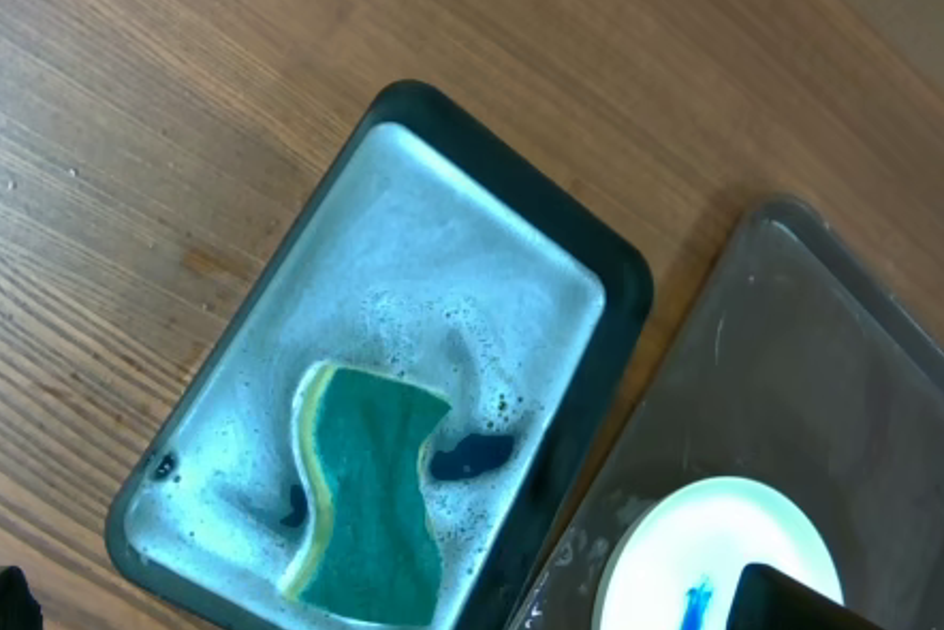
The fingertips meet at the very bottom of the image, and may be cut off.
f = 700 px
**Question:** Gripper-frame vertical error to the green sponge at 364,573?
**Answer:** 0.165 meters down

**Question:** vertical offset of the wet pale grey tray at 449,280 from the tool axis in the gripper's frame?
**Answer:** 0.057 meters down

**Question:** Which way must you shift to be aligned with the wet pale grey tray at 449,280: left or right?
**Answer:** right

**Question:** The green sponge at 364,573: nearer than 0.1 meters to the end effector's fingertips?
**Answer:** no

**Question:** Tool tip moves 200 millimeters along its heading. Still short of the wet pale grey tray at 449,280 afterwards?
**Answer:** yes

